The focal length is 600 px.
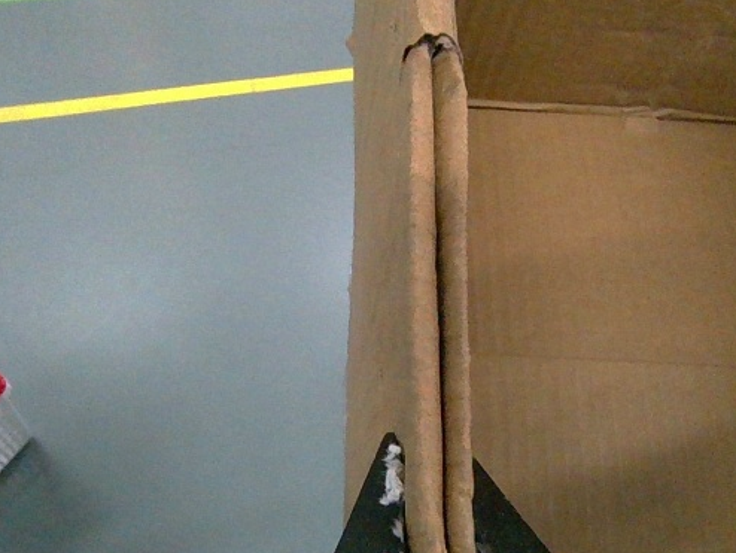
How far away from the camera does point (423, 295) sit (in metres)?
0.081

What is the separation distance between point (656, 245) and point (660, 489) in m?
0.121

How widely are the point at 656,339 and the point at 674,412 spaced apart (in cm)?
3.5

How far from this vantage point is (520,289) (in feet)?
0.971

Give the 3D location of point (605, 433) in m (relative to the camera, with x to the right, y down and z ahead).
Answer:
(0.104, 0.069, 0.260)

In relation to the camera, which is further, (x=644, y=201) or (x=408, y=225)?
(x=644, y=201)

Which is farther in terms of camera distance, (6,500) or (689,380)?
(6,500)

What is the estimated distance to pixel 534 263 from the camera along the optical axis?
0.301 m

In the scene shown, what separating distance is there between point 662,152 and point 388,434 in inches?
11.83

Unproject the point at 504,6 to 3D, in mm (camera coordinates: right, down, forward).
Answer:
(60, -119, 275)

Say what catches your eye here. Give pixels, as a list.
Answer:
- grey floor [130, 289]

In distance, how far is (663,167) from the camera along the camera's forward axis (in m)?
0.325

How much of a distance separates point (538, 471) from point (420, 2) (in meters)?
0.207

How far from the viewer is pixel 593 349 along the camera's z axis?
0.279 m

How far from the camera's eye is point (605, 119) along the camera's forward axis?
0.332m

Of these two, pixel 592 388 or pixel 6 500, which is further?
pixel 6 500

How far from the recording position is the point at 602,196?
31.4 cm

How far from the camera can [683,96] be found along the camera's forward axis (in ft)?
1.061
